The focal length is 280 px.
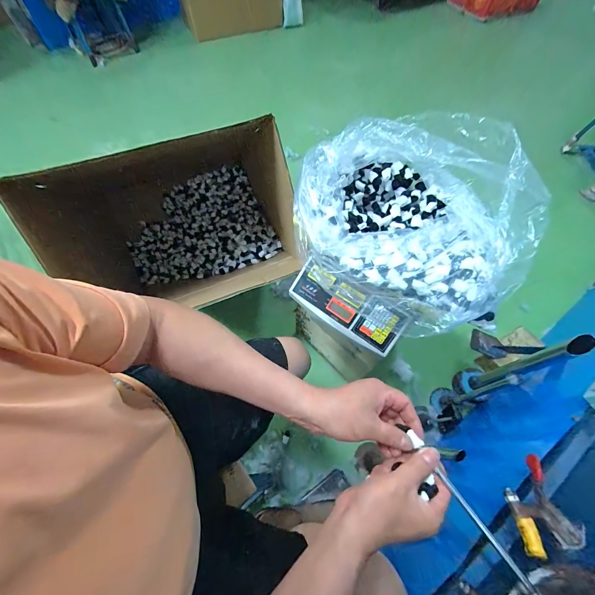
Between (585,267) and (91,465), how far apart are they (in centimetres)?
205.2

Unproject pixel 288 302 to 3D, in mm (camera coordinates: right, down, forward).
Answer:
(-38, 20, 1143)

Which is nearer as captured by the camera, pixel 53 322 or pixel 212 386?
pixel 53 322

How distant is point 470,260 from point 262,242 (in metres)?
0.67

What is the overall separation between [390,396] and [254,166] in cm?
99.4

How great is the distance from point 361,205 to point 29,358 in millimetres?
591

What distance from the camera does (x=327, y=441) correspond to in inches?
34.86

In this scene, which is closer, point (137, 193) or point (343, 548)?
point (343, 548)

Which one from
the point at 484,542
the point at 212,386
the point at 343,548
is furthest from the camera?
the point at 484,542

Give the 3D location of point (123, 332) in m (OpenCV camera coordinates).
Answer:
(-0.183, 0.036, 0.295)

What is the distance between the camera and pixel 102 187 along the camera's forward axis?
1.02m

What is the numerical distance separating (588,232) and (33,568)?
7.061 feet

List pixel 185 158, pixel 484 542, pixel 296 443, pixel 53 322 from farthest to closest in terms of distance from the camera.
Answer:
1. pixel 185 158
2. pixel 296 443
3. pixel 484 542
4. pixel 53 322

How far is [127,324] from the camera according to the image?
11.93 inches

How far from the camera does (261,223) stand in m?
1.01

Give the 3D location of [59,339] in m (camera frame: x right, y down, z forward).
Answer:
(-0.200, 0.035, 0.236)

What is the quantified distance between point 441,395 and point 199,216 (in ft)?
3.56

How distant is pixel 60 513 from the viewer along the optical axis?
0.18 m

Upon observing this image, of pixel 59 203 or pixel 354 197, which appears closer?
pixel 354 197

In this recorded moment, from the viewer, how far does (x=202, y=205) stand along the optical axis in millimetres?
1076

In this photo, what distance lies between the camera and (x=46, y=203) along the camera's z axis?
3.282ft

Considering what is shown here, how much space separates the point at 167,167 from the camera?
39.91 inches

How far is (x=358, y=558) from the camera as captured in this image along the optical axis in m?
0.27
